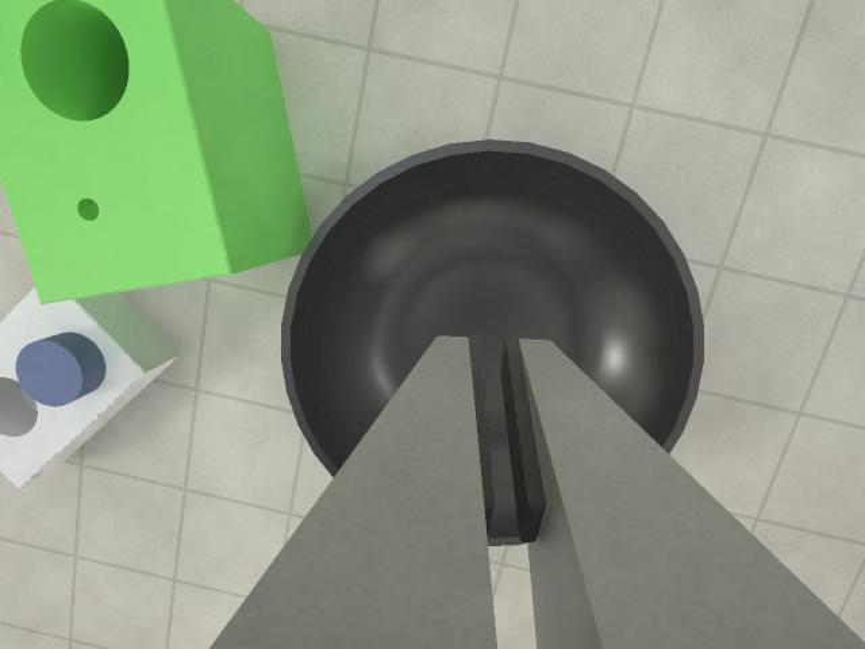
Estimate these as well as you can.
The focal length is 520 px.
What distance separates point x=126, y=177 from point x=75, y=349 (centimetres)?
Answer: 7.9
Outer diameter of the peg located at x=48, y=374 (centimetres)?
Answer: 2.2
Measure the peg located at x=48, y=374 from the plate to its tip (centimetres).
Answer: 1.1
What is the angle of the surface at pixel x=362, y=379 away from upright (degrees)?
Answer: 52
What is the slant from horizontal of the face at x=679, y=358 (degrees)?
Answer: 64
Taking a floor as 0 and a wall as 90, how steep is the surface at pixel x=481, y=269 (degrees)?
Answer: 0
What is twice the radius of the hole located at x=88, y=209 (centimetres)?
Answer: 0.5
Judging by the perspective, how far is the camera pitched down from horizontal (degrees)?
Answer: 77
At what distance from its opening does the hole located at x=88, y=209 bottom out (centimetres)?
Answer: 0.5
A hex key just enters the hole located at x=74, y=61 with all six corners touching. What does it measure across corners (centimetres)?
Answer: 2.4
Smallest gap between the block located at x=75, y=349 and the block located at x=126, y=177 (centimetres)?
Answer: 2.5
